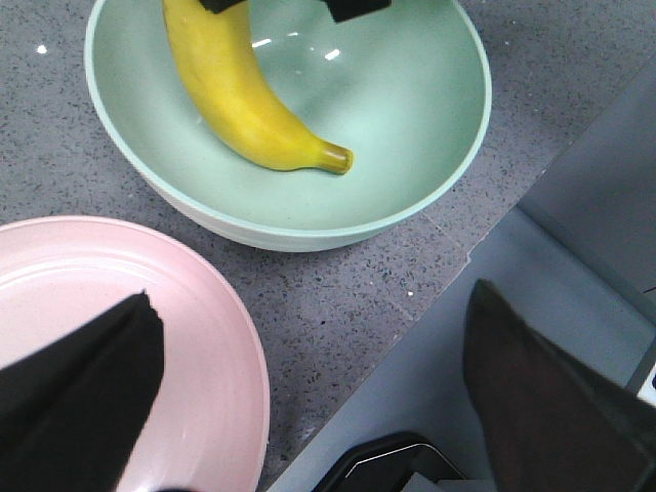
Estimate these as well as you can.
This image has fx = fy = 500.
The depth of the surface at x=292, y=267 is 30 cm.
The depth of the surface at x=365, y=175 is 31 cm.
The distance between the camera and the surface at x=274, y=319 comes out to 28 cm.
